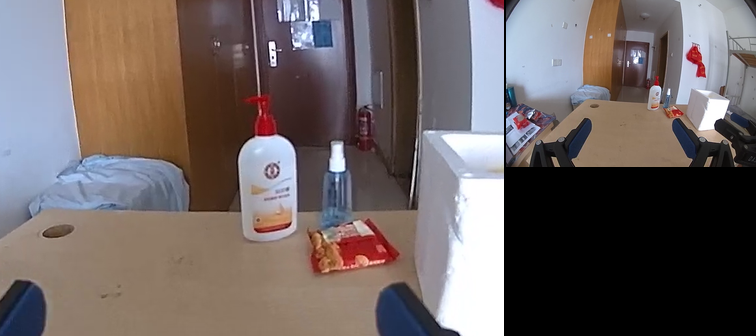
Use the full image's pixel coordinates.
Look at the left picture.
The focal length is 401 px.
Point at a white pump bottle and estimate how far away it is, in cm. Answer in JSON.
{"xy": [267, 189], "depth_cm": 52.3}
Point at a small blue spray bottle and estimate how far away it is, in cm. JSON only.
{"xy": [337, 196], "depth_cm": 54.0}
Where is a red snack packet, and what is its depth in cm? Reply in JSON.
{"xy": [352, 245], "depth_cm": 46.3}
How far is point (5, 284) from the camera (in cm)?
46.8
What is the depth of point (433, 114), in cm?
191.4
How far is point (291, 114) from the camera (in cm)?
412.0
